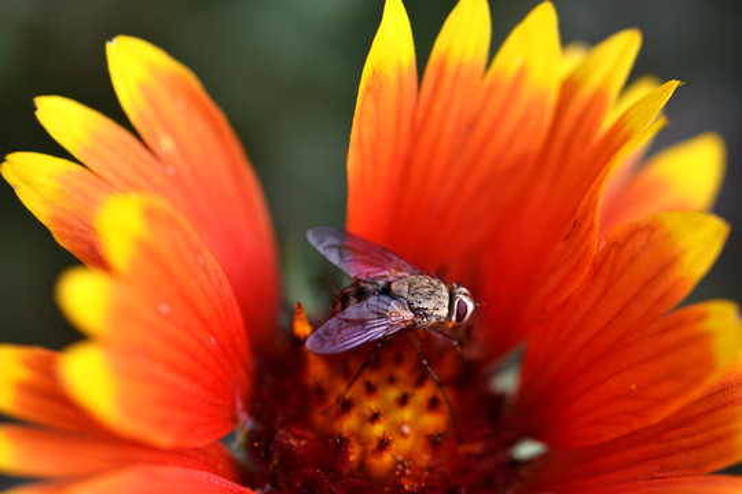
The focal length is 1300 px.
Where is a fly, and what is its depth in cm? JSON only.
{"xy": [382, 295], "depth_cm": 6.8}
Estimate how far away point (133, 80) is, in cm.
6.5
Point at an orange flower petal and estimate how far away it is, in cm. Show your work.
Pixel: (201, 170)
Endpoints: (124, 36), (272, 335)
Apparent span = √((272 − 124)² + (335 − 36)²) = 334 px
True span ≈ 1.8 cm
Distance from the camera = focal length × true span / apparent span = 1300 × 1.8 / 334 = 7.0 cm
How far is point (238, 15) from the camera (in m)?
0.092
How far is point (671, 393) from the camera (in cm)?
5.8
